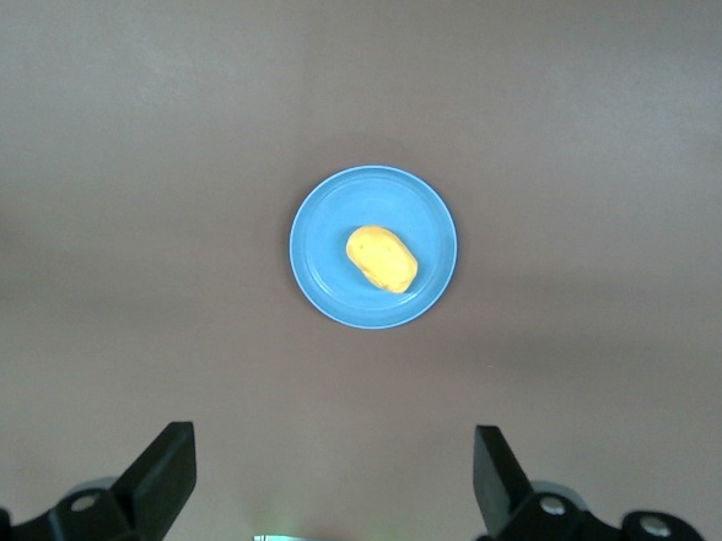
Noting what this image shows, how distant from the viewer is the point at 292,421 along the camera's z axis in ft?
2.111

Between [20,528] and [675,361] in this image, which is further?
[675,361]

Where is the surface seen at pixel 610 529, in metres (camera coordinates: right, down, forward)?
(0.056, 0.058, 0.104)

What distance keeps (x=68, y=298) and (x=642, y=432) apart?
30.67 inches

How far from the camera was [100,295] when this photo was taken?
23.81 inches

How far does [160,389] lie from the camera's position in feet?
2.084

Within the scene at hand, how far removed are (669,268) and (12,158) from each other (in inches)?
31.97

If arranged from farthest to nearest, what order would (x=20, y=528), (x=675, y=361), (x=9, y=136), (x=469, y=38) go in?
(x=675, y=361) > (x=9, y=136) > (x=469, y=38) > (x=20, y=528)

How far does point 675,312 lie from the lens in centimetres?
59.7

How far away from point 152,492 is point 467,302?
51.3 cm

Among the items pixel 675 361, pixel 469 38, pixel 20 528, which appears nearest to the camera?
pixel 20 528

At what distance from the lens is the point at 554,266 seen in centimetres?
58.6

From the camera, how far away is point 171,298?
1.984 feet

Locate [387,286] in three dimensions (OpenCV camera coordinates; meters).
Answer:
(0.031, 0.018, 0.552)

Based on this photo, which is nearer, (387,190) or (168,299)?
(387,190)

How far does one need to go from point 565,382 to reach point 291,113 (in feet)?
1.597

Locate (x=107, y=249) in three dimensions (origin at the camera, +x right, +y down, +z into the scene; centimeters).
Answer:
(-31.4, -2.6, 59.1)

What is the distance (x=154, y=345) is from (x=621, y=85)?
25.73 inches

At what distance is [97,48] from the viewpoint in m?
0.535

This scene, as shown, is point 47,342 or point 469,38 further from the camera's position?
point 47,342

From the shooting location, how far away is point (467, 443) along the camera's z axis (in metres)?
0.647

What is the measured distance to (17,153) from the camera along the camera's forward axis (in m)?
0.564

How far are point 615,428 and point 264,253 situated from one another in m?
0.524
